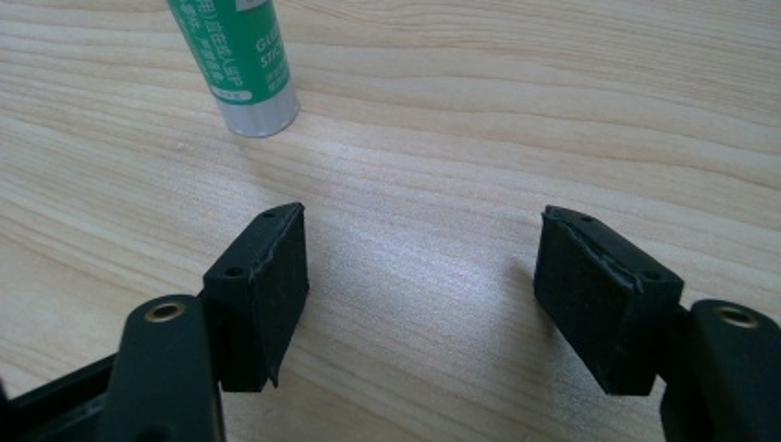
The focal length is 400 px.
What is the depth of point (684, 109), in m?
0.138
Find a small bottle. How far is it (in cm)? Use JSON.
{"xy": [229, 28], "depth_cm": 9.7}
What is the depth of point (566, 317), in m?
0.080
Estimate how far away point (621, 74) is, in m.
0.146
